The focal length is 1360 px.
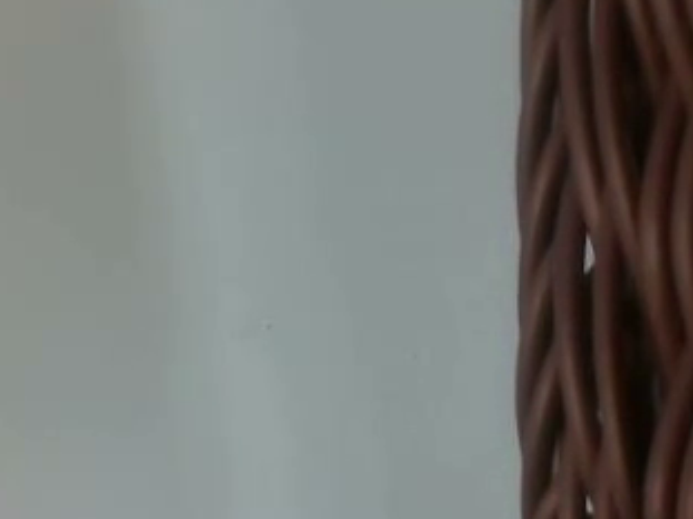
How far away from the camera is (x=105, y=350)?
44.0 centimetres

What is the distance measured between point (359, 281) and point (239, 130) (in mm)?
68

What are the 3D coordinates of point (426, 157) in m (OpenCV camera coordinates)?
(0.029, -0.038, 0.515)

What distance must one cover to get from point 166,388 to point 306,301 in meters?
0.062

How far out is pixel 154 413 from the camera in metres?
0.444

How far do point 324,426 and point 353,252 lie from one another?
64 mm

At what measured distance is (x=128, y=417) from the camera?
0.439 metres

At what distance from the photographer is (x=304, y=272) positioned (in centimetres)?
48.1

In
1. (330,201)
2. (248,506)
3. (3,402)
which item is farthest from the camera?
(330,201)

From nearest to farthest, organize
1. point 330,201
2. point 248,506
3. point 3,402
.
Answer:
point 3,402, point 248,506, point 330,201

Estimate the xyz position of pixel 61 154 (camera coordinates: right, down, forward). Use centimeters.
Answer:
(-9.3, -3.4, 44.6)

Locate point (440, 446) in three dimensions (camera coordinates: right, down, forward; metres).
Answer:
(0.034, 0.068, 0.494)

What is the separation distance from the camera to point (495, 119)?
53.3 cm

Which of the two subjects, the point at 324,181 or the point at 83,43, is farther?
the point at 324,181

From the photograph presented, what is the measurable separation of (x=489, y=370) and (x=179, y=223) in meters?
0.131

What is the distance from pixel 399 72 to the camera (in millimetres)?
516

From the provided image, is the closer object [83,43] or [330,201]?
[83,43]

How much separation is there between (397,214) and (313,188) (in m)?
0.035

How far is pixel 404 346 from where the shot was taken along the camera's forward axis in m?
0.495

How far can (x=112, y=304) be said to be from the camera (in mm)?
444

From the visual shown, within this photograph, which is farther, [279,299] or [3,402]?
[279,299]

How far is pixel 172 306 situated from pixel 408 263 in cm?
9.5

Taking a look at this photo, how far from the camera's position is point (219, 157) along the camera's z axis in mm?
474
